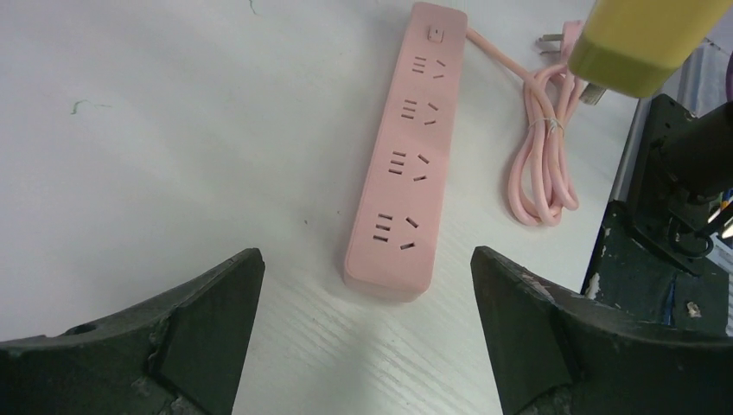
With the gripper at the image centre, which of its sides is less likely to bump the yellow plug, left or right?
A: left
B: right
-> A
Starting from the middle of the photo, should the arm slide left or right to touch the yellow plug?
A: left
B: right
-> B
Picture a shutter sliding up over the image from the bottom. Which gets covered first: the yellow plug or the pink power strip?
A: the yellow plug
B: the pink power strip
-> B
